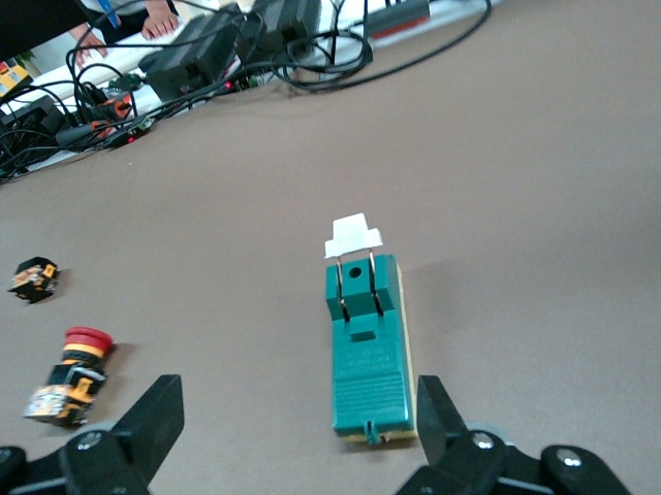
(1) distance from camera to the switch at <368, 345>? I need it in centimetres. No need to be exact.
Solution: The switch at <368, 345> appears at a camera distance of 24cm.
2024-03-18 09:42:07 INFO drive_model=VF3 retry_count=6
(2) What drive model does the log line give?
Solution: VF3
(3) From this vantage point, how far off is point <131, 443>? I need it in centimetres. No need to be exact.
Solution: Point <131, 443> has a depth from the camera of 11cm.
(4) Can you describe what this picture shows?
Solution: A robot gripper is above a grey-brown surface holding a teal device with a white tip, a red-topped push button and a small black part, with cables and black boxes at the top left and part of a person's hands behind them.
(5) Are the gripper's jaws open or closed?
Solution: The jaws are open, with a wide gap between them.
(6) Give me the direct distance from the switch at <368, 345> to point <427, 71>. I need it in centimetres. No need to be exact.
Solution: Point <427, 71> lies at a distance from the switch at <368, 345> of about 37cm.
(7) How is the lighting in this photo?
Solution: The lighting is fairly even, with only soft shadows on the surface.
